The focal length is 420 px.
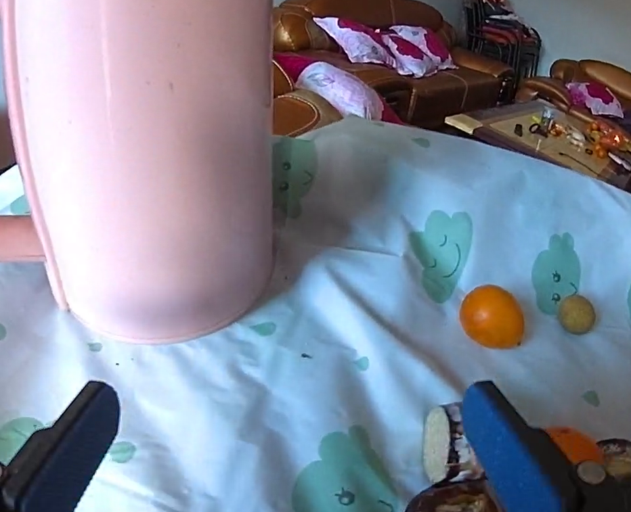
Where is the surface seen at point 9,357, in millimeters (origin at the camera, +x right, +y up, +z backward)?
(-158, -52, -167)

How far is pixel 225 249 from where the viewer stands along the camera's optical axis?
0.20m

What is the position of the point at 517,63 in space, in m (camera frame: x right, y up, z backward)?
(1.933, 1.814, -3.284)

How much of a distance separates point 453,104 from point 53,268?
271.5 centimetres

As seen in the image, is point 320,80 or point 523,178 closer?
point 523,178

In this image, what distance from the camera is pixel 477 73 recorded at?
2871 millimetres

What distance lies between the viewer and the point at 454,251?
266 millimetres

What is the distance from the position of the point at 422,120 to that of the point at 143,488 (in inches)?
95.68

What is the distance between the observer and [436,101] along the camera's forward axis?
231.2cm

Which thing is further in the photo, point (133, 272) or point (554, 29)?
point (554, 29)

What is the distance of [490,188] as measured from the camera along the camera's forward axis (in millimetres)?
270

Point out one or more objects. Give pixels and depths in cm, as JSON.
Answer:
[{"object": "pink kettle", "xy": [145, 109], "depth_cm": 13.8}]

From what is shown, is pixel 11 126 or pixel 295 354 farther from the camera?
pixel 295 354

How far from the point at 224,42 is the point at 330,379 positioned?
0.512ft

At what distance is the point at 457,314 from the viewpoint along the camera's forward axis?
0.24 meters

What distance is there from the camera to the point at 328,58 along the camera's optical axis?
6.738 ft

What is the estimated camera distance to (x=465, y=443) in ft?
0.46

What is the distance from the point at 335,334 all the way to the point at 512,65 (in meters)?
4.05
